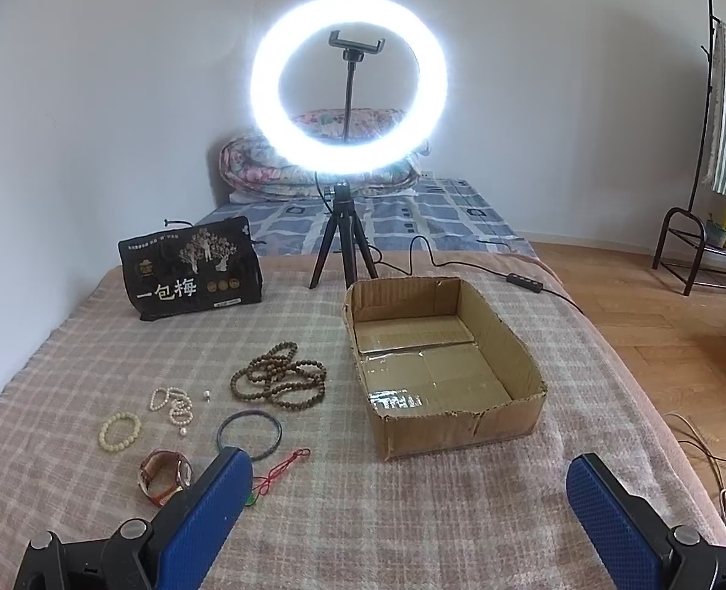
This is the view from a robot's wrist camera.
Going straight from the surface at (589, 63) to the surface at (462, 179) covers 0.96 m.
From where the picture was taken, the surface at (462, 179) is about 1.78 m away.
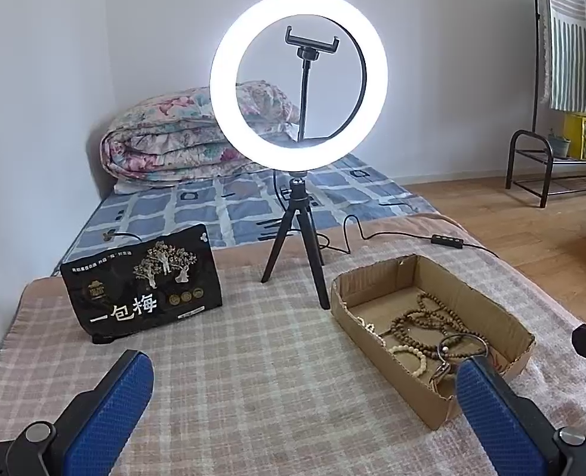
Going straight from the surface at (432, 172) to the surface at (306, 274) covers 1.70 m.
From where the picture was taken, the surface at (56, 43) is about 0.84 m away.
